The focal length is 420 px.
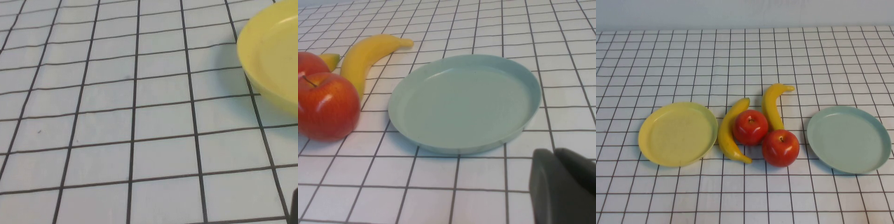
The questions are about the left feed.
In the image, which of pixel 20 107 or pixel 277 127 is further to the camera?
pixel 20 107

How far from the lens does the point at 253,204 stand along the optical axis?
0.259 m

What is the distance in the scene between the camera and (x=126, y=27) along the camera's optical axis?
0.457 m

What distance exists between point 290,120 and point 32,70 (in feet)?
0.818

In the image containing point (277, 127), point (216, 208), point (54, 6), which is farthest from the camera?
point (54, 6)

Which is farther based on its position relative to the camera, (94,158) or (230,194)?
(94,158)

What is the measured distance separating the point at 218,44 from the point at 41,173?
0.202m

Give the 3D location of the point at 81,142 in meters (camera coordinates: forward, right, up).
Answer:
(0.332, -0.053, -0.024)

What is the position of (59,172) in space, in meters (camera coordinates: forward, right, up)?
(0.311, -0.066, -0.044)

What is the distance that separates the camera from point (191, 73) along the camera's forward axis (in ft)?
1.234

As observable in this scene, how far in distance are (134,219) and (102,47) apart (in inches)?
8.52

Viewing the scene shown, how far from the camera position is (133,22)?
46.3 centimetres

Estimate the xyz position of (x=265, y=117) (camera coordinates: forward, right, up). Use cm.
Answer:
(31.6, 8.7, -0.4)

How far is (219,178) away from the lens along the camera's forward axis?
0.918 ft

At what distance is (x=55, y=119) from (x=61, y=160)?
0.164ft

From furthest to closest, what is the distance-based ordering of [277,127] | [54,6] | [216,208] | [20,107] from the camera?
[54,6] → [20,107] → [277,127] → [216,208]

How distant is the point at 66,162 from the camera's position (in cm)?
31.7

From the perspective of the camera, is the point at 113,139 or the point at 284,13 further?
the point at 284,13

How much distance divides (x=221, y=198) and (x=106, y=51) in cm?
21.7

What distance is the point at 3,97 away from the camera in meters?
0.393

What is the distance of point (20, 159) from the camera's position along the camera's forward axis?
0.328m

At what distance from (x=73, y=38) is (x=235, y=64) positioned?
0.597 ft

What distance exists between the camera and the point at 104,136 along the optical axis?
333mm
